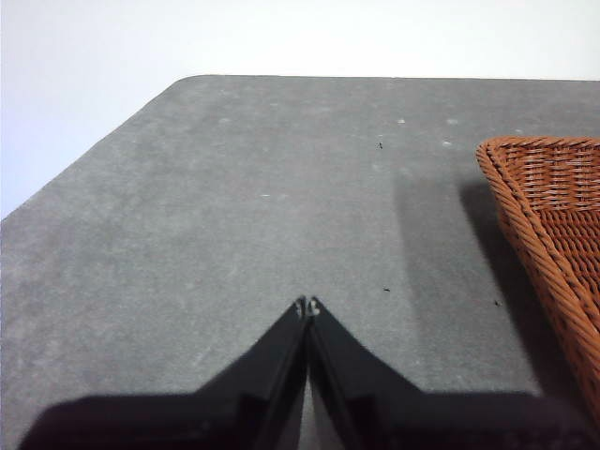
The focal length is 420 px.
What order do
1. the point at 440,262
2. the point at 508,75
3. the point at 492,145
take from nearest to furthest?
the point at 440,262, the point at 492,145, the point at 508,75

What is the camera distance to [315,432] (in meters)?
0.220

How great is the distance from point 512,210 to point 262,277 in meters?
0.176

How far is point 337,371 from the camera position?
0.281ft

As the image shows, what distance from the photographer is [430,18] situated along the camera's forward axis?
0.670 meters

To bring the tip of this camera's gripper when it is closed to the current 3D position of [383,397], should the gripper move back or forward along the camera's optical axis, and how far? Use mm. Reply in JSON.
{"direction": "back", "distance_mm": 77}

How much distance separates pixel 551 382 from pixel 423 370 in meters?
0.071

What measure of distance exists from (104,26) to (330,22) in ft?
1.224

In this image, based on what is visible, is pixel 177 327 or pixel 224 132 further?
pixel 224 132

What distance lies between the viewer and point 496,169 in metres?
0.322

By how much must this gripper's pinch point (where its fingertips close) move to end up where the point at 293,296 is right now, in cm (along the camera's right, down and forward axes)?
(-0.9, 2.3, 16.5)

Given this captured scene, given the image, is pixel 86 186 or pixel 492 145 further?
pixel 86 186

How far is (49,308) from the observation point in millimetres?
289

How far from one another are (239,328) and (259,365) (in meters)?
0.193

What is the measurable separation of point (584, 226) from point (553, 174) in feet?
0.160

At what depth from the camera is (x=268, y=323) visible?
0.277m

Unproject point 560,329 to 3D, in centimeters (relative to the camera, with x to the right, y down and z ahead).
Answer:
(14.5, 6.0, 24.6)

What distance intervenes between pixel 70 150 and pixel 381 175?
0.646 m

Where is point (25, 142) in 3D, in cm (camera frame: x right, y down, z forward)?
(-53.2, -15.7, 80.9)

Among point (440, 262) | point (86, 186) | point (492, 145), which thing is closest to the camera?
point (440, 262)

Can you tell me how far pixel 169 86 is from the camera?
0.720m

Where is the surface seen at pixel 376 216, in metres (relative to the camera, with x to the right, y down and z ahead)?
(0.062, -0.008, 0.378)

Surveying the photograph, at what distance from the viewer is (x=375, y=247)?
342 mm

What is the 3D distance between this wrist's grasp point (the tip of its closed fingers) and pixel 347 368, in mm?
47

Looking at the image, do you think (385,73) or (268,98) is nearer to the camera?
(268,98)

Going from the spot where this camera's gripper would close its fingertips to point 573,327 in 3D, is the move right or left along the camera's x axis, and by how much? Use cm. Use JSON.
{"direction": "right", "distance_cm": 12.2}

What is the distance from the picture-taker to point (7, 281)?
0.312m
